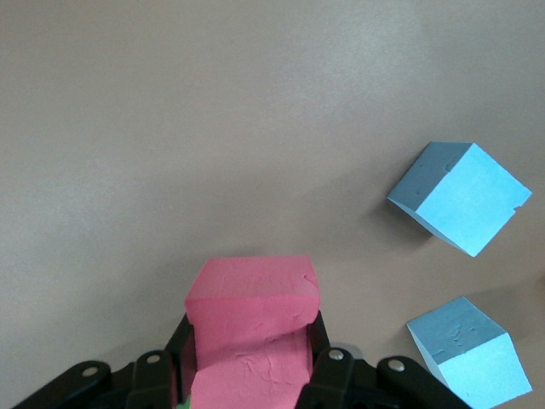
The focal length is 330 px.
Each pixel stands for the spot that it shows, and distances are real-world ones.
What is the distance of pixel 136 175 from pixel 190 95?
0.269ft

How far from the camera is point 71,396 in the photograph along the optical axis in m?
0.094

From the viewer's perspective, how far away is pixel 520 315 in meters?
0.316

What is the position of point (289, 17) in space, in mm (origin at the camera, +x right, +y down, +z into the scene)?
(11, -148, 257)

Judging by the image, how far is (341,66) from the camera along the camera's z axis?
26.5cm

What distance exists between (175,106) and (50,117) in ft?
0.340

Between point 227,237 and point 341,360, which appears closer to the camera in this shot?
point 341,360

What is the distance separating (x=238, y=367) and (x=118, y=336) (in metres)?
0.220

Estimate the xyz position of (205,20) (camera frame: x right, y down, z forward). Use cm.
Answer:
(-5.4, -14.5, 25.6)

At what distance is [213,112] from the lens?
0.887 ft

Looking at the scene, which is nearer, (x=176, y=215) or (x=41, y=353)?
(x=176, y=215)

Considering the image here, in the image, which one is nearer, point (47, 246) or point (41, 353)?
point (47, 246)

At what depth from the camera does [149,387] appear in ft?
0.310

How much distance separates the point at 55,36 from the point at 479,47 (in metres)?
0.337

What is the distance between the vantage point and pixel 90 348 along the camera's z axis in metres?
0.310

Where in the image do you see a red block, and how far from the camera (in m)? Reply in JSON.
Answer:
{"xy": [251, 331], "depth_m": 0.138}

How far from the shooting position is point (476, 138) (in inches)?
11.04

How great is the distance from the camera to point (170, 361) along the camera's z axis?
0.371 feet
